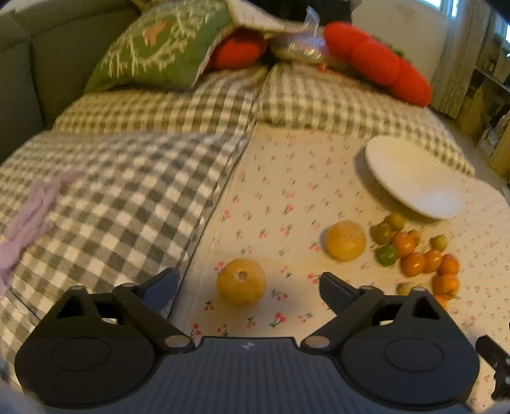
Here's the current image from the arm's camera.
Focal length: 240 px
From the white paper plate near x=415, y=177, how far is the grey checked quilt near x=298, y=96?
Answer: 28.3cm
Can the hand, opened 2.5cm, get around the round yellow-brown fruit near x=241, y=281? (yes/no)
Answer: No
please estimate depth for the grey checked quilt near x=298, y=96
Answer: 43.1cm
